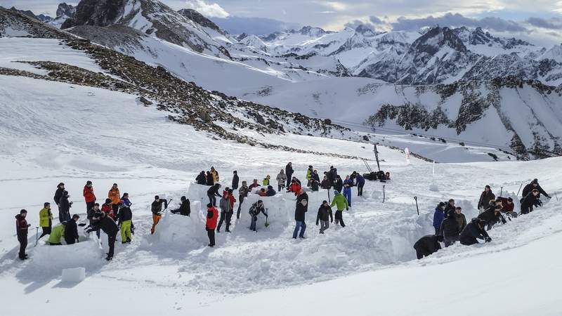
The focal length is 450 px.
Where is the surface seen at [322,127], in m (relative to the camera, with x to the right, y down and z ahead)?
(6.09, -4.45, 65.44)

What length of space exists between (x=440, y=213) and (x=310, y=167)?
8506 millimetres

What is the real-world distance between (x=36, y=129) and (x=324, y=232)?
21179 mm

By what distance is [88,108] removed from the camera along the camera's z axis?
33.4 metres

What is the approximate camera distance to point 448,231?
12.2 meters

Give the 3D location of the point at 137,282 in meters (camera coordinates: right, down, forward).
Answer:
(-3.47, 3.01, 10.84)

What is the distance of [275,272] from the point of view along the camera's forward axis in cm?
1077

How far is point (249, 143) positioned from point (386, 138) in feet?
130

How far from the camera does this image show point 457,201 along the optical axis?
56.3 feet

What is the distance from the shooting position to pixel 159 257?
12516 millimetres

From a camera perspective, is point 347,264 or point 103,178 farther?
point 103,178

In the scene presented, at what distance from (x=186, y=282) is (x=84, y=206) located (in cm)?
791

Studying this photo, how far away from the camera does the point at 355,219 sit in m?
16.1

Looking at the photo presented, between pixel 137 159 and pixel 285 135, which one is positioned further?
pixel 285 135

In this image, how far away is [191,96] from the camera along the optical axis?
165 ft

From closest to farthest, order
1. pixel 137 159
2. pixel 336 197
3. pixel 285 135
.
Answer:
pixel 336 197 → pixel 137 159 → pixel 285 135

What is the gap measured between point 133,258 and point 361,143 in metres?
39.8

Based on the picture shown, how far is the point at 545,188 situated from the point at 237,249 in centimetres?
1477

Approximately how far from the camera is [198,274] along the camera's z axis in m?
11.2

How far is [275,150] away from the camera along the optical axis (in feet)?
114

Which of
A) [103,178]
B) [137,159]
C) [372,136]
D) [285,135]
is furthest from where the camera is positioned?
[372,136]

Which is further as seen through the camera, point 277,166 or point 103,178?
point 277,166

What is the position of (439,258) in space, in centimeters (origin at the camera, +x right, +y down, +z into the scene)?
(352, 224, 998)
